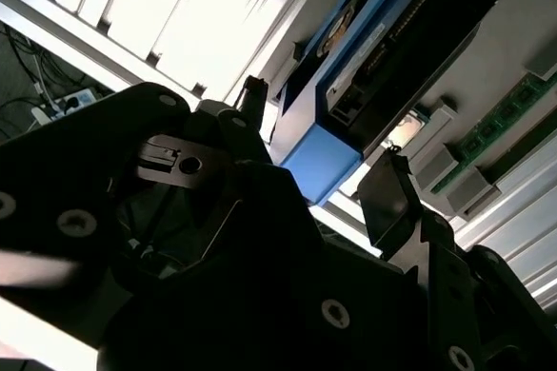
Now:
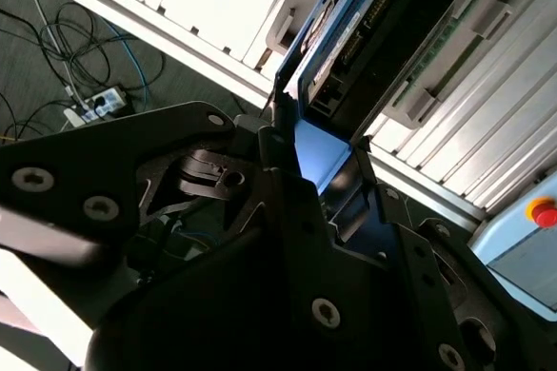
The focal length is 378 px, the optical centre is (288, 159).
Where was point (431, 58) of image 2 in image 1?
[497, 133]
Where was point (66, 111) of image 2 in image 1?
[34, 110]
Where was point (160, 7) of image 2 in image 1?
[102, 24]
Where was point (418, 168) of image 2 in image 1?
hidden
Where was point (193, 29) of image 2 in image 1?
[151, 58]
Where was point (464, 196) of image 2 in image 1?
hidden
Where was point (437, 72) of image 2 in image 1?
[498, 148]
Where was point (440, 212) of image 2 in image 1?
hidden
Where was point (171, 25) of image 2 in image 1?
[118, 51]
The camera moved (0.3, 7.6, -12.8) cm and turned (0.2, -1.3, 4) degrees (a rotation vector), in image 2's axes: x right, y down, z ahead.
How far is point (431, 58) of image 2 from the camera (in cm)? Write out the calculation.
Same point in image 1: (497, 133)
Lens distortion: small
Corrected for the turn = (497, 133) rotated by (-0.2, 1.3, -4) degrees = (506, 119)
Parallax in x = 506 - 431 = 75 px
Pixels from centre = 506 - 288 = 218 px
Depth = (focal length · move right - pixels from centre · move ahead) / parallax = (378 · 0.3 - 218 · (-12.8)) / 75 = (113.4 - (-2790.4)) / 75 = 2903.8 / 75 = 38.7 cm
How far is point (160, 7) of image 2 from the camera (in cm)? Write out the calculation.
Same point in image 1: (102, 24)
Lens distortion: small
Corrected for the turn = (102, 24) rotated by (-0.2, 1.3, -4) degrees = (104, 40)
Parallax in x = 104 - 160 = -56 px
Pixels from centre = 104 - 288 = -184 px
Depth = (focal length · move right - pixels from centre · move ahead) / parallax = (378 · 0.3 - (-184) · (-12.8)) / (-56) = (113.4 - 2355.2) / (-56) = -2241.8 / (-56) = 40.0 cm
